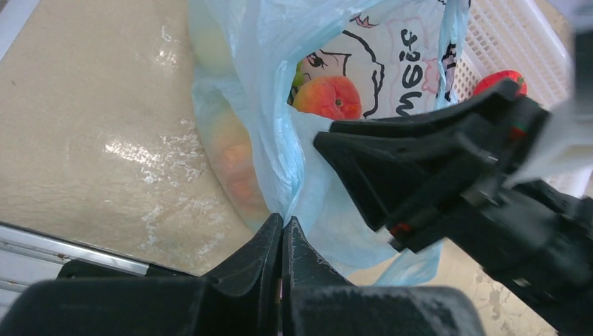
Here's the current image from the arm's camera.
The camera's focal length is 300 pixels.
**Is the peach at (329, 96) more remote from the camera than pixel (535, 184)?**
yes

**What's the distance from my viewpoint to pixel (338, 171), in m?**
0.214 m

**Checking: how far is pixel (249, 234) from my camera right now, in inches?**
13.7 in

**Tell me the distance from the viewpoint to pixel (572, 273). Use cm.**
13.7 cm

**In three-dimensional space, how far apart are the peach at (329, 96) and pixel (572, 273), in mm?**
238 mm

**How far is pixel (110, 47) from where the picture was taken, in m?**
0.312 m

